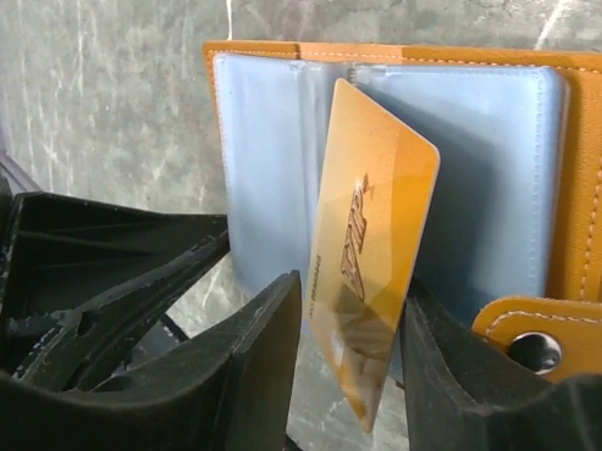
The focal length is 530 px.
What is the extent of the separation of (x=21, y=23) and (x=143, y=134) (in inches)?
9.23

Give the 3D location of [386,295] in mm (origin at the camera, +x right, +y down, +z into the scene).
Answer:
(20, 16, 121)

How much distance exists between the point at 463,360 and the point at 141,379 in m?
0.049

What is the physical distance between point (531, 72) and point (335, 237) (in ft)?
0.204

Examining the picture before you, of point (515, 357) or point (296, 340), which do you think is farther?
point (296, 340)

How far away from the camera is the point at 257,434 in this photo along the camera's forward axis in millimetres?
93

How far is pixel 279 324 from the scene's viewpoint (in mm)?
112

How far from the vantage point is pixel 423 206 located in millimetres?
107

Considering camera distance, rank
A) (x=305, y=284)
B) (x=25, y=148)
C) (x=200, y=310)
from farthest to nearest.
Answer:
(x=25, y=148), (x=200, y=310), (x=305, y=284)

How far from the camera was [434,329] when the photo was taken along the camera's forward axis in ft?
0.319

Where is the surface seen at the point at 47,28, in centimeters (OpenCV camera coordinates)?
(-17.9, -14.1, 39.9)

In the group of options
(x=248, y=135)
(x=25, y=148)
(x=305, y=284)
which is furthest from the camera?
(x=25, y=148)

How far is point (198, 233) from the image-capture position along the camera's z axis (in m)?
0.225

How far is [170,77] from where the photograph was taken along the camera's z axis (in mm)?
257

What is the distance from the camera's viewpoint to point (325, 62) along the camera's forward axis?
0.149 m

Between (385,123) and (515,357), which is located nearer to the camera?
(515,357)

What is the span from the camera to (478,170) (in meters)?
0.110

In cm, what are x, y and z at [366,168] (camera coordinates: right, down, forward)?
(1.5, -1.3, 12.1)

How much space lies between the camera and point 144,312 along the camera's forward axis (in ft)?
0.659

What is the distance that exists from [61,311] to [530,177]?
0.143 m

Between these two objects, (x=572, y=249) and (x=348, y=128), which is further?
(x=348, y=128)

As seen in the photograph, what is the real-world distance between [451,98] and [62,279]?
0.150 m
